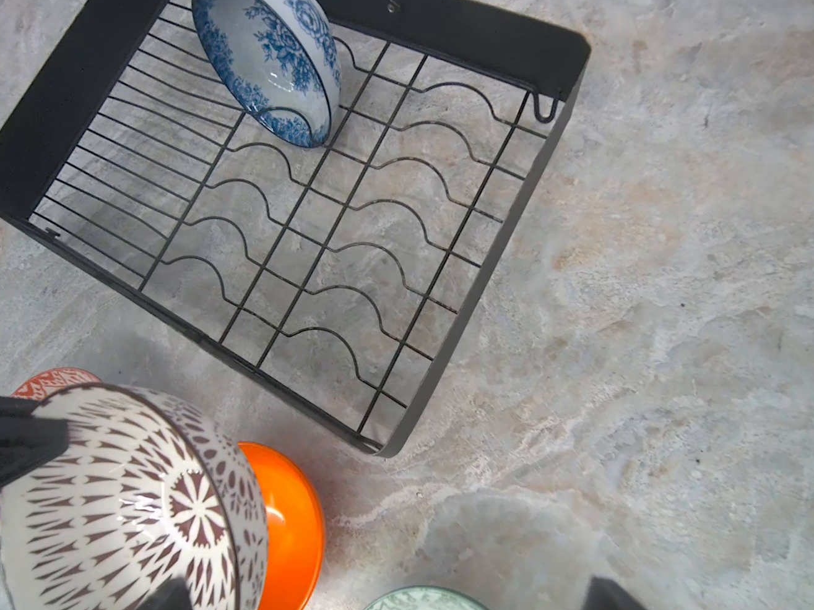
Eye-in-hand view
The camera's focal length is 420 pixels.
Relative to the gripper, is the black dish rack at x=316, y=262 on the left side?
Yes
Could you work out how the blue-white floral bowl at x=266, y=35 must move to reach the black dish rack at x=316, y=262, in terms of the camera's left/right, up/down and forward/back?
Right: 0.037m, down: 0.167m, forward: 0.008m
